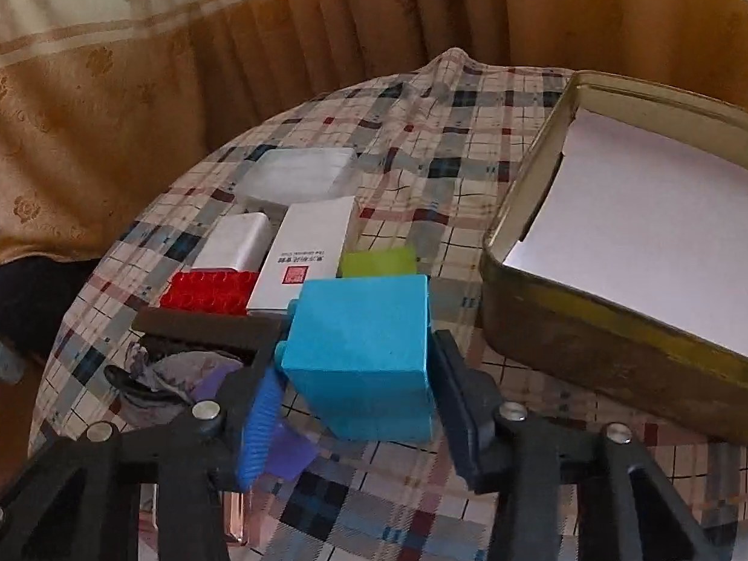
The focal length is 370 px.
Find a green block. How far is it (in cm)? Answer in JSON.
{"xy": [377, 262], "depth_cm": 15.7}
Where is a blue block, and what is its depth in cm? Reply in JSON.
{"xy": [361, 347], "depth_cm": 9.5}
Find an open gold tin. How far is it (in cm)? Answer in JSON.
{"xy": [624, 359], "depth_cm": 9.6}
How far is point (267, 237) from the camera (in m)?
0.222
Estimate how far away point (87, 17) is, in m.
0.658
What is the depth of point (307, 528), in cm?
10.9
